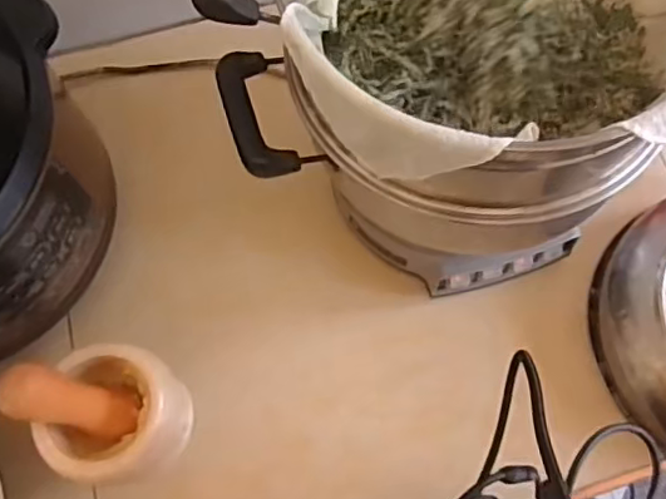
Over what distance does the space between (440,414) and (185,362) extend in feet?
0.777

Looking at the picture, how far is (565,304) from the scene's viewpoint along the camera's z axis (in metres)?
0.665

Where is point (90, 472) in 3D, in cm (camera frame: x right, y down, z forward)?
(-16.7, 15.4, 52.6)

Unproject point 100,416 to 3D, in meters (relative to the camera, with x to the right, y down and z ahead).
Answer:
(-0.173, 0.125, 0.563)

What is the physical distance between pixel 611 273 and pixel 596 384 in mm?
99

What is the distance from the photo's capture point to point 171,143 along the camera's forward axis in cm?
74.7

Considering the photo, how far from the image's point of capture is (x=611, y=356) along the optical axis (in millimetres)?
615

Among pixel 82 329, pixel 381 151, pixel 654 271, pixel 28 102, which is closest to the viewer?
pixel 381 151

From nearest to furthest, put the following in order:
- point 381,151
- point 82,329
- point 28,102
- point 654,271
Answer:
point 381,151 → point 28,102 → point 654,271 → point 82,329

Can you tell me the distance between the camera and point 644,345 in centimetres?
58.1

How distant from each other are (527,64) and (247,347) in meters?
0.373

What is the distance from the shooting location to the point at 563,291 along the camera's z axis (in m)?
0.669

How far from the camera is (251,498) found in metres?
0.631

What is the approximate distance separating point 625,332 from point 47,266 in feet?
1.533

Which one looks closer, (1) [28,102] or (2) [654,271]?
(1) [28,102]

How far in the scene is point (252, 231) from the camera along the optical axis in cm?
71.3

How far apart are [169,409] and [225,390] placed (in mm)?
99

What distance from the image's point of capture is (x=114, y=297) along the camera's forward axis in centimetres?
68.4

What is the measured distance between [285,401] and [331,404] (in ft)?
0.137

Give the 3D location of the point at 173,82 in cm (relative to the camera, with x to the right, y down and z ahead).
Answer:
(-16.8, -17.9, 76.9)

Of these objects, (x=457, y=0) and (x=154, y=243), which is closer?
(x=457, y=0)

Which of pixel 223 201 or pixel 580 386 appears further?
pixel 223 201

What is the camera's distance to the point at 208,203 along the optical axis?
2.376ft
